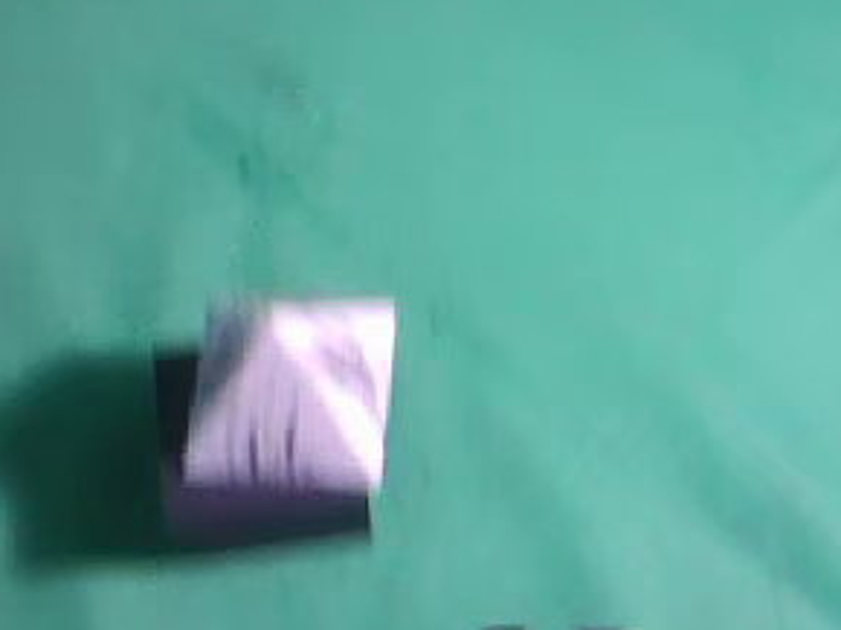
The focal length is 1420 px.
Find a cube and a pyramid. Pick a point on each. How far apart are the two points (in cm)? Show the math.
Cube: pixel (265, 509), depth ≈ 44.2 cm
Pyramid: pixel (294, 399), depth ≈ 41.6 cm
Offset in the image plane ≈ 3.8 cm
Depth offset = 44.2 - 41.6 = 2.6 cm
Total distance = √(offset in the image plane² + depth offset²) = √(3.8² + 2.6²) = 4.6 cm
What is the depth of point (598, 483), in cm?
50.0
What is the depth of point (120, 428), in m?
0.493
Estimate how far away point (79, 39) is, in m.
0.558
